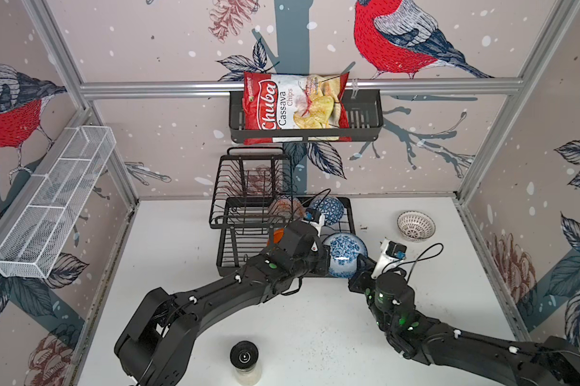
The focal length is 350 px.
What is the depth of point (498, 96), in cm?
101.0
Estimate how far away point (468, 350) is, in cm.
54.2
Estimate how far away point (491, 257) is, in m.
1.131
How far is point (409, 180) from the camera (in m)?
1.254
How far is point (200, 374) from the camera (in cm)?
85.6
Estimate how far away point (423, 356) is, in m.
0.625
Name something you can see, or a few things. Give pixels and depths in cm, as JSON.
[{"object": "red cassava chips bag", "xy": [315, 116], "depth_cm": 90.6}, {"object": "black lid jar", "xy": [244, 354], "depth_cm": 76.1}]
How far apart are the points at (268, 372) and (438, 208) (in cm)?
82.9
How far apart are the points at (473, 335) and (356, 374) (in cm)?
35.9
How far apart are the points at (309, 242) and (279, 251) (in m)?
0.063
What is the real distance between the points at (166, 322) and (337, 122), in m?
0.659
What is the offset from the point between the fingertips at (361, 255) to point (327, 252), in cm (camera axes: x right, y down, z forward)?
-9.6, -1.4, -9.1
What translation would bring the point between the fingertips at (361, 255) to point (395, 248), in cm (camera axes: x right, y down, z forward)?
4.1, -2.5, -13.4
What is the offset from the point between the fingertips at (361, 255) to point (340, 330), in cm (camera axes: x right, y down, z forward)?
-4.1, 20.5, 5.9
